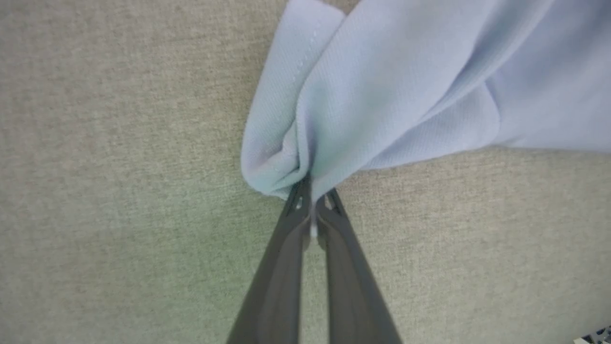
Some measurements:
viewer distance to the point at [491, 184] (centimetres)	11
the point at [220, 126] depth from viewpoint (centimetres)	9
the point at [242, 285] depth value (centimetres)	10
